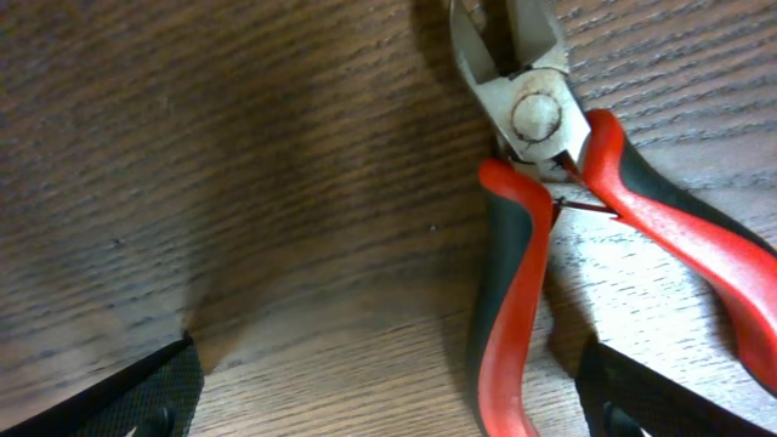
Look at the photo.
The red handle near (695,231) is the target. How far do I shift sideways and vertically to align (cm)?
That's 5.7cm right and 3.9cm up.

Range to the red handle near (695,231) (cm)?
Around 7.2cm.

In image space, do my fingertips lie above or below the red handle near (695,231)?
In the picture, the fingertips are below the red handle near (695,231).

